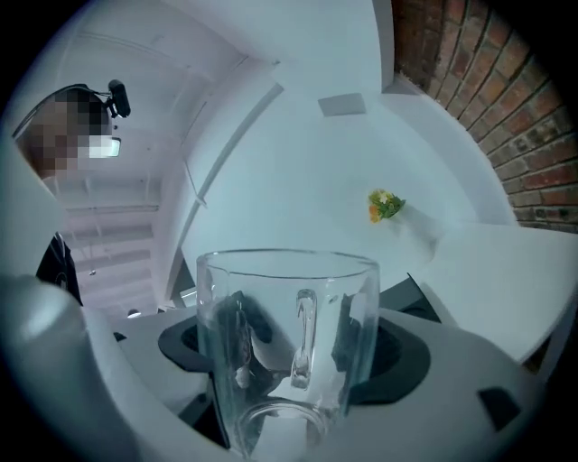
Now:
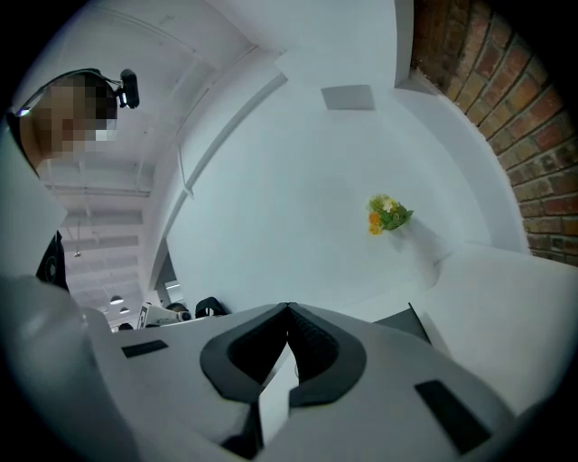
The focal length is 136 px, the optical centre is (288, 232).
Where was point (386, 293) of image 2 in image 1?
[390, 273]
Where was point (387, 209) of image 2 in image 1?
[383, 201]
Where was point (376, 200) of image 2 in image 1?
[373, 195]
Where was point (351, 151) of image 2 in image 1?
[349, 153]
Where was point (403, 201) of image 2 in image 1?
[395, 193]
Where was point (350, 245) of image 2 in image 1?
[356, 234]
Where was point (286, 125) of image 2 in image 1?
[289, 134]
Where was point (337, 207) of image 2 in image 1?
[341, 203]
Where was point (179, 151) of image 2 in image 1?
[185, 163]
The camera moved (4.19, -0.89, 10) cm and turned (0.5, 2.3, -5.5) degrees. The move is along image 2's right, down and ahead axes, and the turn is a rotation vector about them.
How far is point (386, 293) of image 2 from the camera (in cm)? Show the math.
Same point in image 1: (390, 273)
Lens distortion: too large to triangulate
Depth by eye ≈ 45.9 cm
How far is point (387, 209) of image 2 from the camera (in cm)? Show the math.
Same point in image 1: (383, 201)
Lens distortion: too large to triangulate
Depth by eye ≈ 34.8 cm
